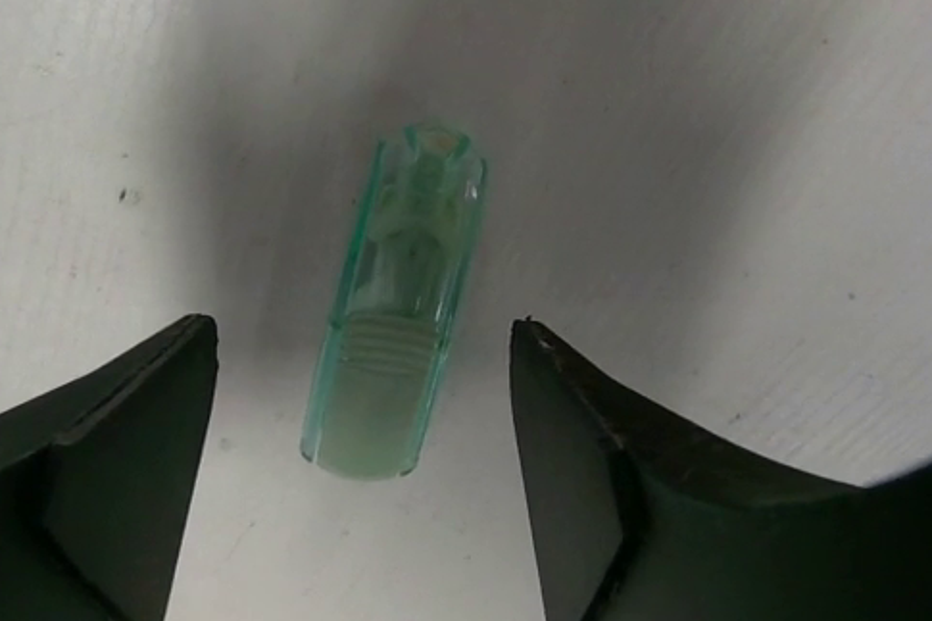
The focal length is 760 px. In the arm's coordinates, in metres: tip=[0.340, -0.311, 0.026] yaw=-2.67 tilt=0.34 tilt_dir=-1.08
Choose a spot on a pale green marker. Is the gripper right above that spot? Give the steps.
Pale green marker: pixel (402, 291)
Going straight down, the gripper lands at: (360, 334)
Error right in the image ≈ 0.008 m
Error up in the image ≈ 0.011 m
Image right, in the arm's axes = (cos(yaw), sin(yaw)) = (cos(-2.67), sin(-2.67)) = (-0.891, -0.454)
Image up, in the arm's axes = (-sin(yaw), cos(yaw)) = (0.454, -0.891)
Move = error right × image right + error up × image up = 0.008 × (-0.891, -0.454) + 0.011 × (0.454, -0.891) = (-0.002, -0.013) m
Goal = tip + move = (0.340, -0.311) + (-0.002, -0.013) = (0.338, -0.324) m
Length of the move = √((-0.002)² + (-0.013)²) = 0.013 m
Lined up (within 0.02 m)? 0.013 < 0.02, so yes
